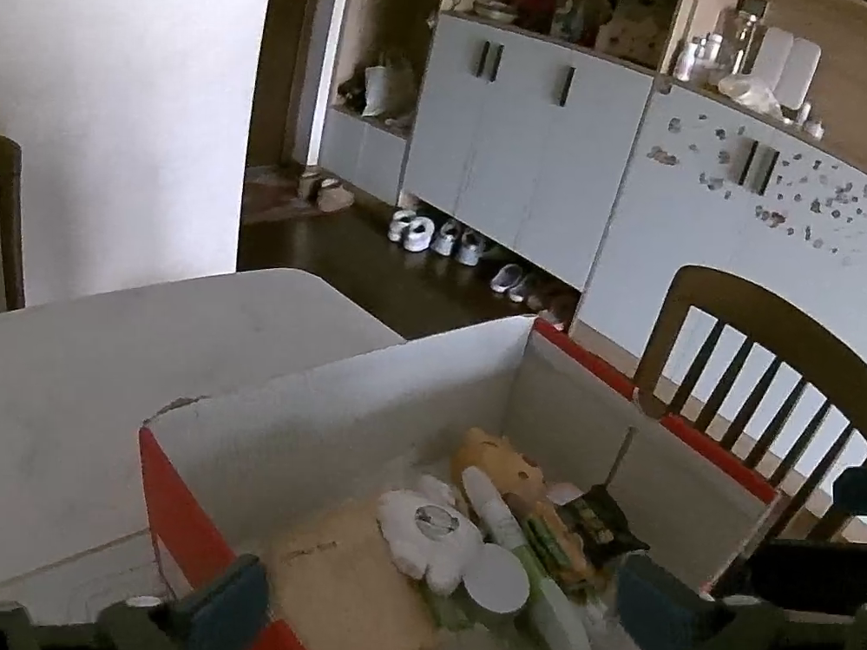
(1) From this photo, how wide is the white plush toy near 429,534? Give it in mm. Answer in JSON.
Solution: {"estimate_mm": 40}
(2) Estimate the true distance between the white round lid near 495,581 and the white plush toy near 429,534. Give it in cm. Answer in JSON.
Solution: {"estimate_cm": 5.0}
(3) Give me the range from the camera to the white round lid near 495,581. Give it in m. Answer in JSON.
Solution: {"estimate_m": 0.322}
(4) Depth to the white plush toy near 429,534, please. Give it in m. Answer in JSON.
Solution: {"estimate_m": 0.299}
